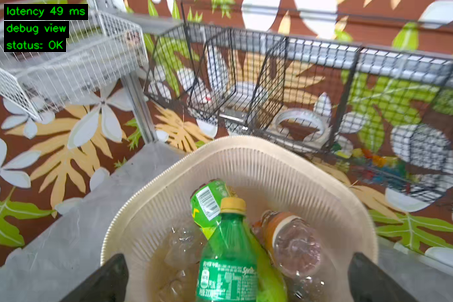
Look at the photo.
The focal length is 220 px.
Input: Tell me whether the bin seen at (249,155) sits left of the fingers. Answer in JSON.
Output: {"estimate": false}
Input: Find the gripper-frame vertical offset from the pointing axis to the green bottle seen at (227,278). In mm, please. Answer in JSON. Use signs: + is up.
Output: {"up_mm": -114}
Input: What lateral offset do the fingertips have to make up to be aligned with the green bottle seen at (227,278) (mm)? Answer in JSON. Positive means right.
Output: {"right_mm": -6}
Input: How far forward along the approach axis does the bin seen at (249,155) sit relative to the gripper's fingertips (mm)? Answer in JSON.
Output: {"estimate_mm": 247}
